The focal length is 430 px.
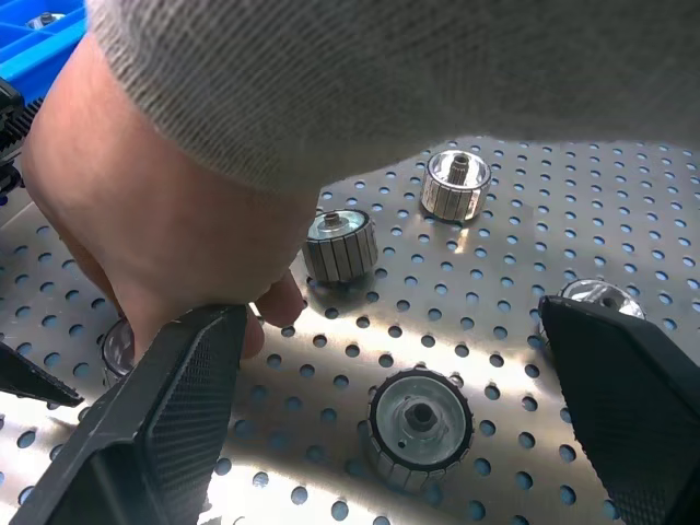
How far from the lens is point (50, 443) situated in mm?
167

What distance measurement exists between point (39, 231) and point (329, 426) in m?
0.191

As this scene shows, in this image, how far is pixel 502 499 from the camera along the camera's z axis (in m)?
0.160

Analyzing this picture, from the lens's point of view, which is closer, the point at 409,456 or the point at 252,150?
the point at 252,150

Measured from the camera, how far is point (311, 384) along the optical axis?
0.185 meters

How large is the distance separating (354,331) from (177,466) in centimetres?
14.0

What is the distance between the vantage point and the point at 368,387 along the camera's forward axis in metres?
0.185

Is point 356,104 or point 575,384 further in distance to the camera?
point 575,384

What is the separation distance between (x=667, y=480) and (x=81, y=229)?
11.7 cm

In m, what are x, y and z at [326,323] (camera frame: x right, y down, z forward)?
(-0.008, 0.029, 0.204)

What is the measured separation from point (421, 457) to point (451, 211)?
13.7 cm

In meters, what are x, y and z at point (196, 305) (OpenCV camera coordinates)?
(-0.034, 0.010, 0.098)

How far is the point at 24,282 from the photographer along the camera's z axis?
21.5cm

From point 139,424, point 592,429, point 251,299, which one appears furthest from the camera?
point 251,299

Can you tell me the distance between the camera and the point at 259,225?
84mm

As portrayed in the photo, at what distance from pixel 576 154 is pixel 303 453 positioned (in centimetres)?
27.0

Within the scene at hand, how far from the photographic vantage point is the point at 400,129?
64 mm

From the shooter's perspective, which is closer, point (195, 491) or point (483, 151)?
point (195, 491)

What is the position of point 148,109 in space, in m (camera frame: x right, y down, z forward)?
(-0.029, -0.022, 0.063)

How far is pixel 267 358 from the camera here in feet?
0.630

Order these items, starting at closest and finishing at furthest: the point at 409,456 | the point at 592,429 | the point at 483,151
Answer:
the point at 592,429
the point at 409,456
the point at 483,151

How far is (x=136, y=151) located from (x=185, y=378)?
39mm

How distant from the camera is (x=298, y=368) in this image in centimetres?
18.9
